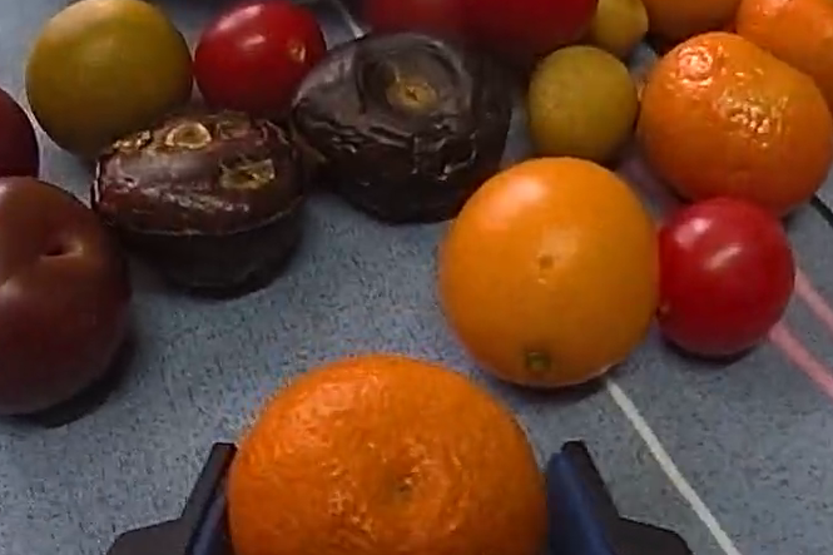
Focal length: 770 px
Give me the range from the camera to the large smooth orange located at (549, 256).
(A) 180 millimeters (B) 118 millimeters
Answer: (B) 118 millimeters
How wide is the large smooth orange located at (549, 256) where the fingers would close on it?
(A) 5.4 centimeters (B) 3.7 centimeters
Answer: (B) 3.7 centimeters
